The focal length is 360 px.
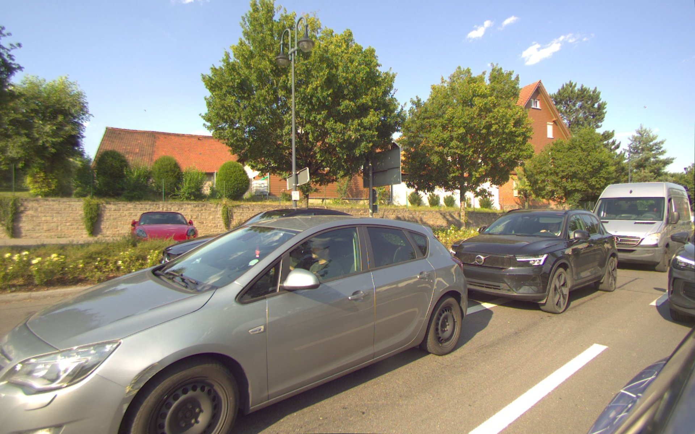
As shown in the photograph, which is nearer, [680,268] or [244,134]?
[680,268]

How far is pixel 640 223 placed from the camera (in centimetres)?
1009

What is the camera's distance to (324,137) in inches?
523

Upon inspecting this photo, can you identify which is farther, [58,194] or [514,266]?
[58,194]

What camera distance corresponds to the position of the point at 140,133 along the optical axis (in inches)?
1594

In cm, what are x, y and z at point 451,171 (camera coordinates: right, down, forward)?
(544, -198, 1794)

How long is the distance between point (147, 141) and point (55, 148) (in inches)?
860

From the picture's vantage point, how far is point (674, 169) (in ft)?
132

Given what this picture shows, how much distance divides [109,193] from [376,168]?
1531cm

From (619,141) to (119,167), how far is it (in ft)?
148

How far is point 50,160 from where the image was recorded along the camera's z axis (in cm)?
1966

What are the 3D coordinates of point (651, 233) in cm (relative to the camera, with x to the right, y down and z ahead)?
(837, 53, 976)

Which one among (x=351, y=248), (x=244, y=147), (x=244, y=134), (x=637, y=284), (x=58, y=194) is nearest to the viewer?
(x=351, y=248)

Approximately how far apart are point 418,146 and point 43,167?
65.2ft

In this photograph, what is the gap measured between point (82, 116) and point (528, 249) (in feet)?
80.5

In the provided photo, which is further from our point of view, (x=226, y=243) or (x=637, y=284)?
(x=637, y=284)

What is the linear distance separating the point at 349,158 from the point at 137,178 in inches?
560

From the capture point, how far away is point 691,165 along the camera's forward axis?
3847 cm

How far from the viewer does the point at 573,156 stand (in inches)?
887

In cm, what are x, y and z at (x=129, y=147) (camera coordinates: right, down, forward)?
(-2204, -652, 3715)

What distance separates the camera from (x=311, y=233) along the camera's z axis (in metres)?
2.95

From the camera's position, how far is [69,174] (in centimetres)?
2364

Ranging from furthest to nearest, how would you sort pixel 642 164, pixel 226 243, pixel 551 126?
pixel 642 164
pixel 551 126
pixel 226 243
